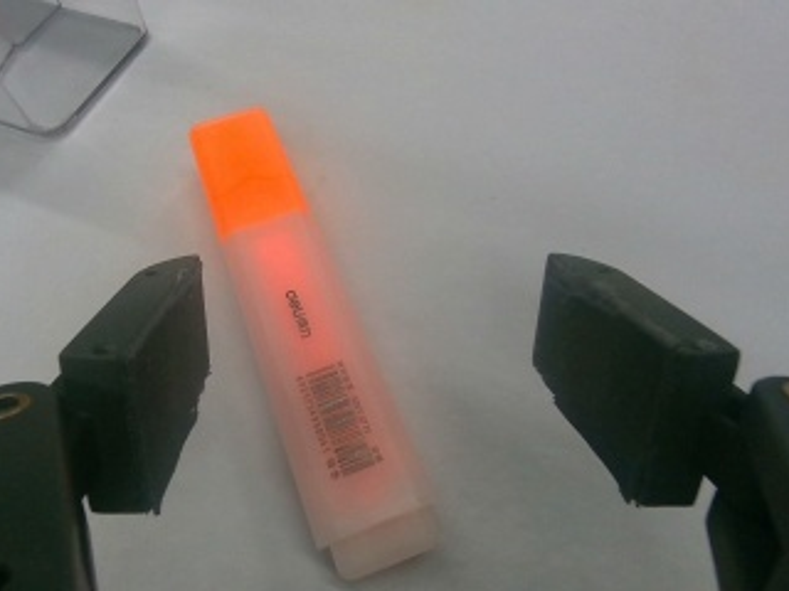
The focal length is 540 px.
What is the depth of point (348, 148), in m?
0.165
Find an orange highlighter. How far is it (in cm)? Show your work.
Position in the image: (306, 358)
Edges: (258, 358), (359, 326)
Apparent span = √((359 - 258)² + (358 - 326)²) = 106 px
Physical span ≈ 2.4 cm
Distance = focal length · physical span / apparent span = 540 · 2.4 / 106 = 12.2 cm
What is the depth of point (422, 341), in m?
0.134
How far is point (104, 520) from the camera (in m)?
0.117
